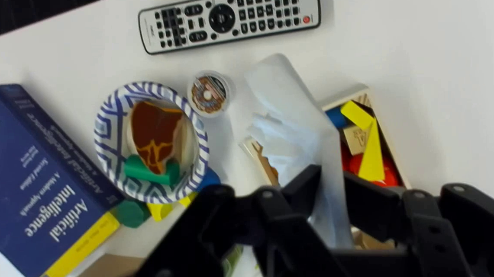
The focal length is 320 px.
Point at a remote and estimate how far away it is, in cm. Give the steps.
Pixel: (262, 11)
Edges: (140, 31), (319, 2)
Apparent span = √((319 - 140)² + (31 - 2)²) = 181 px
True span ≈ 20.1 cm
Depth = focal length × true span / apparent span = 320 × 20.1 / 181 = 35.5 cm
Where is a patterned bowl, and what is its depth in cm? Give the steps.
Pixel: (154, 193)
Edges: (116, 89), (184, 196)
Apparent span = √((184 - 116)² + (196 - 89)²) = 127 px
True span ≈ 14.8 cm
Depth = focal length × true span / apparent span = 320 × 14.8 / 127 = 37.3 cm
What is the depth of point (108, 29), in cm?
39.1
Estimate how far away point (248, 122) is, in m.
0.382
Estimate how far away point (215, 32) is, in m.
0.348
